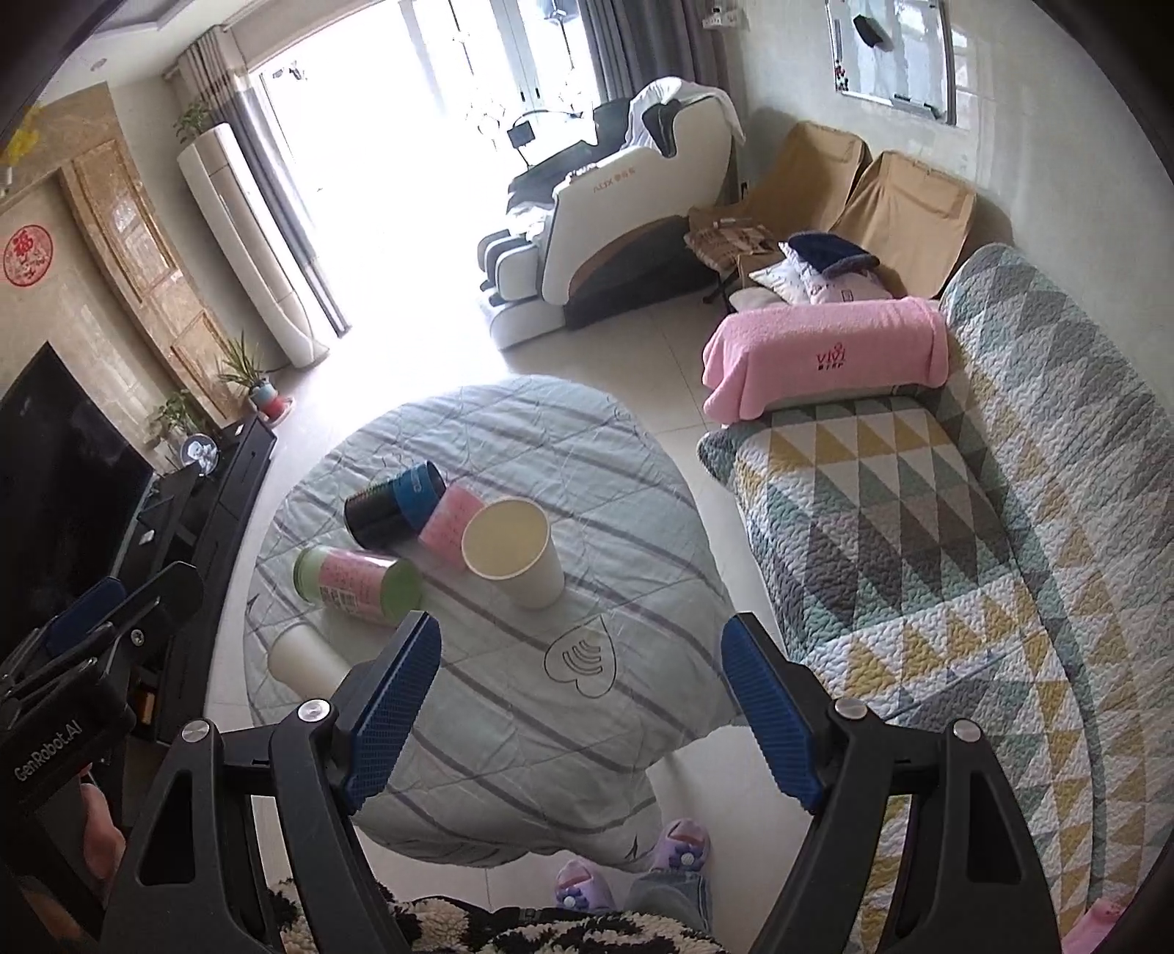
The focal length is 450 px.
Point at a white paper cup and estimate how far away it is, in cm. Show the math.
Location: (507, 544)
Edges: (469, 568), (553, 544)
Span in pixels = √((553 − 469)² + (568 − 544)²) = 87 px
Real span ≈ 6.9 cm
Distance = focal length × real span ÷ span in pixels = 450 × 6.9 ÷ 87 = 35.7 cm
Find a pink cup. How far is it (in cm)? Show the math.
Location: (442, 534)
Edges: (440, 554), (475, 495)
Span in pixels = √((475 − 440)² + (554 − 495)²) = 69 px
Real span ≈ 6.5 cm
Distance = focal length × real span ÷ span in pixels = 450 × 6.5 ÷ 69 = 42.4 cm
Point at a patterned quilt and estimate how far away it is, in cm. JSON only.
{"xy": [544, 720], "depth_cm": 33.7}
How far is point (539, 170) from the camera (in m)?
1.741
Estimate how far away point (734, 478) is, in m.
0.965
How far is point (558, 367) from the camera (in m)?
1.804
